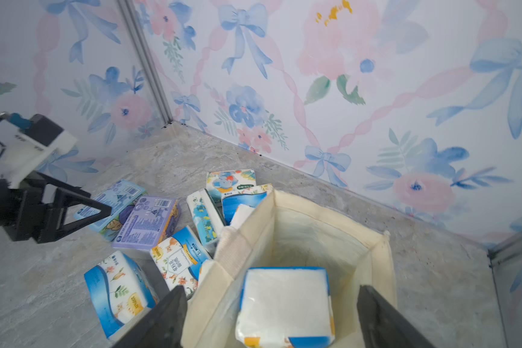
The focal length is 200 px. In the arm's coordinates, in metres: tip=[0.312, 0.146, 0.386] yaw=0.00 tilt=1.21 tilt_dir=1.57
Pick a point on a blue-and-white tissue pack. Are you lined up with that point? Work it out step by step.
Blue-and-white tissue pack: at (284, 326)
Where the gripper would land if lowered vertically: (274, 337)
Error right in the image ~ 0.009 m
Error up in the image ~ 0.008 m
Image right, in the arm's axes = (cos(yaw), sin(yaw)) = (cos(0.00), sin(0.00)) = (1.000, 0.000)
Image up, in the arm's axes = (-sin(yaw), cos(yaw)) = (0.000, 1.000)
Move = error right * image right + error up * image up = 0.009 * (1.000, 0.000) + 0.008 * (0.000, 1.000) = (0.009, 0.008) m
New position = tip + move = (0.312, 0.146) + (0.009, 0.008) = (0.321, 0.154) m
Length of the move = sqrt(0.009**2 + 0.008**2) = 0.012 m
Lined up (within 0.02 m)? 0.012 < 0.02, so yes
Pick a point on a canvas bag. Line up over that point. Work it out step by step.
Canvas bag: at (292, 232)
Where the gripper would land if lowered vertically: (274, 337)
Error right in the image ~ 0.024 m
Error up in the image ~ 0.122 m
Image right, in the arm's axes = (cos(yaw), sin(yaw)) = (cos(0.00), sin(0.00)) = (1.000, 0.000)
Image up, in the arm's axes = (-sin(yaw), cos(yaw)) = (0.000, 1.000)
Move = error right * image right + error up * image up = 0.024 * (1.000, 0.000) + 0.122 * (0.000, 1.000) = (0.024, 0.122) m
New position = tip + move = (0.312, 0.146) + (0.024, 0.122) = (0.336, 0.268) m
Length of the move = sqrt(0.024**2 + 0.122**2) = 0.124 m
Lined up before the move (within 0.02 m)? 0.124 >= 0.02, so no
